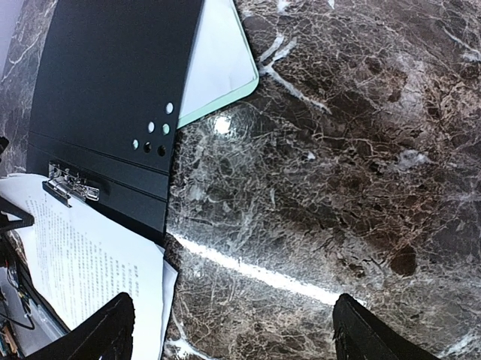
Ignoring sideways offset, the pale green clipboard at (x=225, y=67) is ahead of the fingertips along the gripper's pointing direction by 10 cm.
For the TCP to aim directly at the pale green clipboard at (x=225, y=67), the required in-plane correction is 1 cm left and 9 cm up.
